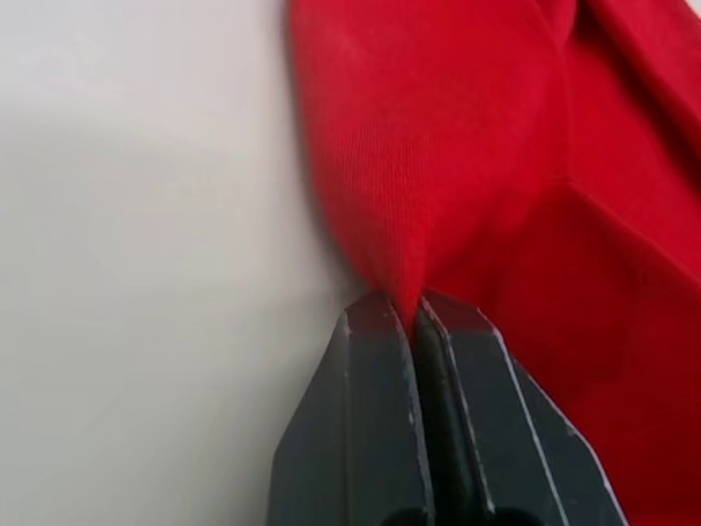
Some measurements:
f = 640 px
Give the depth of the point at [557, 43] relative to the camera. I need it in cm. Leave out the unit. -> 16.8
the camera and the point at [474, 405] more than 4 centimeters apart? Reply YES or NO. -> YES
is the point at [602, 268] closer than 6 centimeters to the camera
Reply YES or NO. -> NO
